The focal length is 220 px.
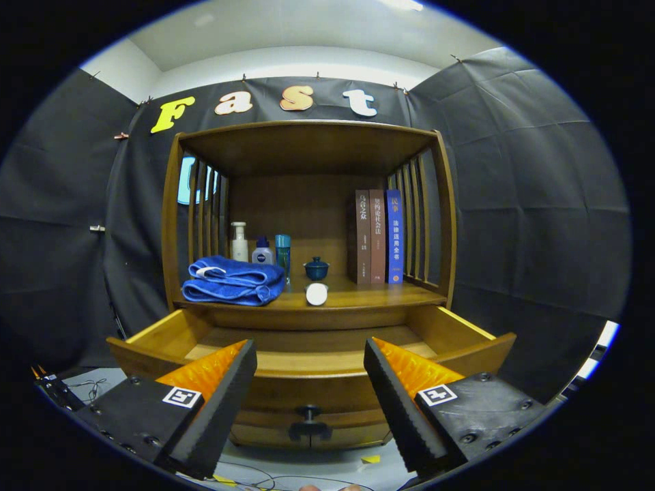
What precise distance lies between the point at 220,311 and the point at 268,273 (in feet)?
0.665

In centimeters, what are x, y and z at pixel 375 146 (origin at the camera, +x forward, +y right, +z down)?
(46.9, 11.5, -26.4)

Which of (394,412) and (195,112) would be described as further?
(195,112)

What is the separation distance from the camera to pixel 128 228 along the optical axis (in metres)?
0.857

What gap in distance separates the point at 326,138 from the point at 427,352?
0.539 m

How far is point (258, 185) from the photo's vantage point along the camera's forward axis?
68.7 cm

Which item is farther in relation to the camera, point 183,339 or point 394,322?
point 394,322

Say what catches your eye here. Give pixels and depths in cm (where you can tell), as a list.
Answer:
- drawer (306, 355): 38.2 cm
- knob (310, 413)

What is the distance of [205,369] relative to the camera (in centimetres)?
8.6

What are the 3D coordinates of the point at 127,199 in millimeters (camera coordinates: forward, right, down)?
(850, -1104, -318)

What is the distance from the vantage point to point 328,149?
1.595 ft

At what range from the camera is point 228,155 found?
1.534 feet

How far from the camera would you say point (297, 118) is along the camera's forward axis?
99.1cm

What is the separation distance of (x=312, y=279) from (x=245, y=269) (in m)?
0.229

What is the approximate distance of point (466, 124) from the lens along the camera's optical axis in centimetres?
78.0

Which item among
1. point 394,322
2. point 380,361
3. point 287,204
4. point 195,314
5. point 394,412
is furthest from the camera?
point 287,204

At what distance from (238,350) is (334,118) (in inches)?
48.81

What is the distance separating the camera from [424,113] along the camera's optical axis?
1.006 m
